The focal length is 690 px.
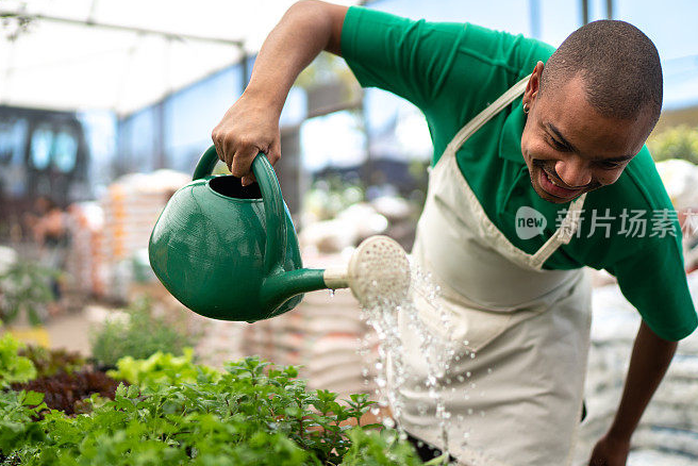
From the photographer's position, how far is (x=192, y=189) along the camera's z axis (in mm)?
938

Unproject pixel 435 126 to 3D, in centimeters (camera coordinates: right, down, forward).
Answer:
(17, -21, 134)

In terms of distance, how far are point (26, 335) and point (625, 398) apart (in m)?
2.18

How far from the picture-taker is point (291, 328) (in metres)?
3.35

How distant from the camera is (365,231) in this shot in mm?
4237

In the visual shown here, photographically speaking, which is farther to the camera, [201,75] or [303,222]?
[201,75]

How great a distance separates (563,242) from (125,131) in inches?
376

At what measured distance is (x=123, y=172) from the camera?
10.1m

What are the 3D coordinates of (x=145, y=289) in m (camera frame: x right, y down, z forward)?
(-1.35, 0.38, 4.49)

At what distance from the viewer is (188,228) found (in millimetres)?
901

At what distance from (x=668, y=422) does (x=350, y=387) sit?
1309 millimetres

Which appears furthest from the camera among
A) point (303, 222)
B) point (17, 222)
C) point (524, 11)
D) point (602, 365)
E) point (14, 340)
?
point (17, 222)

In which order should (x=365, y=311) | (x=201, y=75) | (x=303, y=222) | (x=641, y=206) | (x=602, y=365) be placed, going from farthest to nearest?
1. (x=201, y=75)
2. (x=303, y=222)
3. (x=602, y=365)
4. (x=641, y=206)
5. (x=365, y=311)

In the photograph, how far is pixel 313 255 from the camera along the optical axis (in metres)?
3.82

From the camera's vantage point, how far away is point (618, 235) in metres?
1.15

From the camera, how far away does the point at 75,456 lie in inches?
30.9

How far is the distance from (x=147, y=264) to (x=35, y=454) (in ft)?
13.9

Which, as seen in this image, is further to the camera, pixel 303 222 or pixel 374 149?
pixel 303 222

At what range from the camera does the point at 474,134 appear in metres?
1.26

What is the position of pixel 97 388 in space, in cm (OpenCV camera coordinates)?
(-49, 30, 132)

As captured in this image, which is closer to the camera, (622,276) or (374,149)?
(622,276)

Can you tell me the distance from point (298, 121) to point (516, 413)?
16.8 ft

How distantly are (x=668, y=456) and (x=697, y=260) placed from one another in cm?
66
